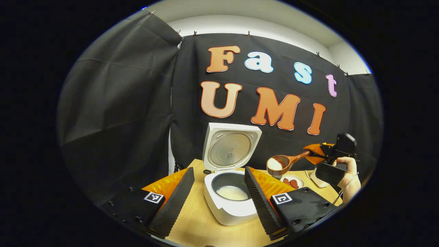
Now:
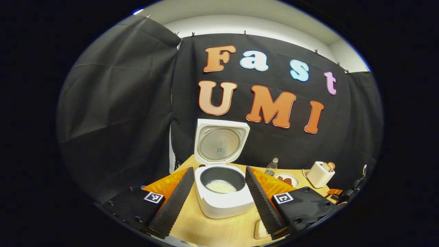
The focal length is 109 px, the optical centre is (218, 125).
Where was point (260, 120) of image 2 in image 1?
[265, 123]
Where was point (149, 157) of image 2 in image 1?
[148, 163]
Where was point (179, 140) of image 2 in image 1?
[180, 144]
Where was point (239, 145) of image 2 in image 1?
[249, 150]
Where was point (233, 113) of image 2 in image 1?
[237, 115]
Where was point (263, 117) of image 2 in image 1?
[268, 120]
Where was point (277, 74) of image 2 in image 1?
[282, 76]
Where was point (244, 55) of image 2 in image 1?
[248, 56]
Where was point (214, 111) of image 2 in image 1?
[217, 114]
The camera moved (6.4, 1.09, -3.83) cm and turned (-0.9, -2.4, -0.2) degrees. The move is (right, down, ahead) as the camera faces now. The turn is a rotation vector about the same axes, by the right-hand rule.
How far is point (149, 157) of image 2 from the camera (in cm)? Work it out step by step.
Same point in image 1: (148, 163)
Lens distortion: too large to triangulate
Depth by eye: about 75.4 cm
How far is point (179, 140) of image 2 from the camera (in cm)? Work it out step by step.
Same point in image 1: (180, 144)
Lens distortion: too large to triangulate
Depth by eye: about 105.0 cm
